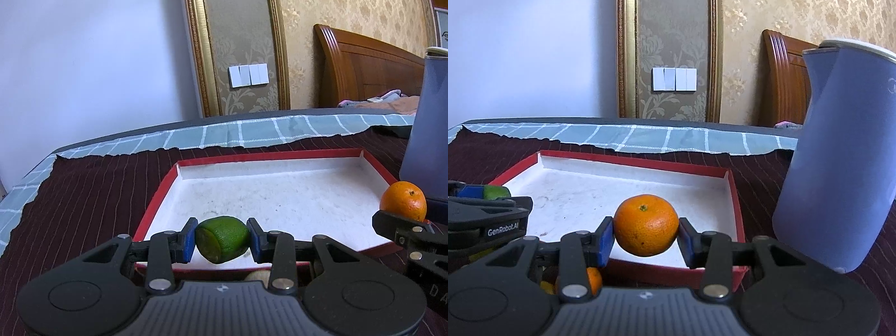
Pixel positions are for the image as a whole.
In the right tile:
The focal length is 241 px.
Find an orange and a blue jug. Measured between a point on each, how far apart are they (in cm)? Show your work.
Orange: pixel (646, 229), depth ≈ 11.9 cm
Blue jug: pixel (847, 159), depth ≈ 15.7 cm
Gap in the image plane ≈ 18.1 cm
Depth gap = 15.7 - 11.9 = 3.8 cm
Straight-line distance = √(gap in the image plane² + depth gap²) = √(18.1² + 3.8²) = 18.5 cm
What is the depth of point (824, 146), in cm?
17.8
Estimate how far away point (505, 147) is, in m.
0.49
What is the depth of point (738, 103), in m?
1.00
